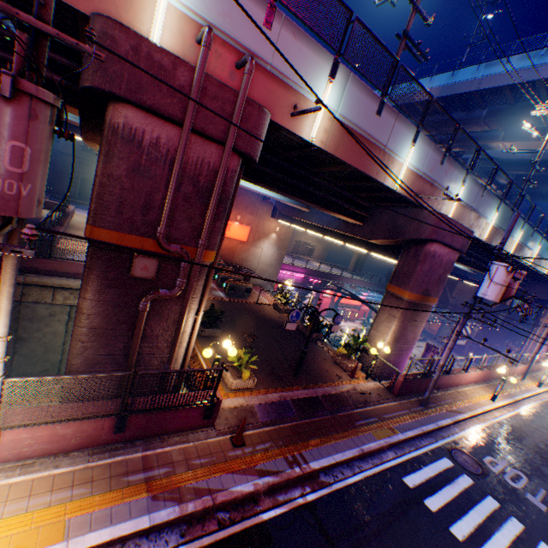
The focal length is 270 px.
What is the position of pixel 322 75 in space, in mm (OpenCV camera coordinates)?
(1528, -6262, 8656)

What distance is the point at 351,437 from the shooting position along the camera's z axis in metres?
9.95

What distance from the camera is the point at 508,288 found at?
12.0 m

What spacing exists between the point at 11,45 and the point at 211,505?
1309cm

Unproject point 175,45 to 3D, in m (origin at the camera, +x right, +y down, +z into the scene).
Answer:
(-2.37, -5.51, 6.62)

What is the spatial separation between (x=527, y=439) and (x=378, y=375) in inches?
337

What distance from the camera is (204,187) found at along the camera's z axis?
7316mm

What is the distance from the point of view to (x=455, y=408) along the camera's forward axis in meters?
14.8

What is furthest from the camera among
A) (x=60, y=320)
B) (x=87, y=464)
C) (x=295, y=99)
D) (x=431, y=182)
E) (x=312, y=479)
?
(x=60, y=320)

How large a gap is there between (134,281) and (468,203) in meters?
17.3

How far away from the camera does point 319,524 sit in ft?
22.5

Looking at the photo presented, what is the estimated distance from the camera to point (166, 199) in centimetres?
677

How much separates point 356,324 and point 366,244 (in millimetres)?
30598

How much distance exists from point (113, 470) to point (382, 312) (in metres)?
13.6

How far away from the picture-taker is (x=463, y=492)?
942 cm

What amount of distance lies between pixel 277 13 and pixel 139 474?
12.3m

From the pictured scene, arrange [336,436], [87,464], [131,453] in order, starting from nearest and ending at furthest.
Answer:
[87,464], [131,453], [336,436]

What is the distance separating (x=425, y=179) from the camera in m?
12.9

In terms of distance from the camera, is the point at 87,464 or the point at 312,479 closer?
the point at 87,464

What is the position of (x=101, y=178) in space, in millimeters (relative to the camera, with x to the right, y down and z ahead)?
(-3926, -2172, 6234)

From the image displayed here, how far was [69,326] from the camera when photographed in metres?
15.1

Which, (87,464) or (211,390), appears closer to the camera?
(87,464)

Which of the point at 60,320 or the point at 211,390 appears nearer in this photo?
the point at 211,390
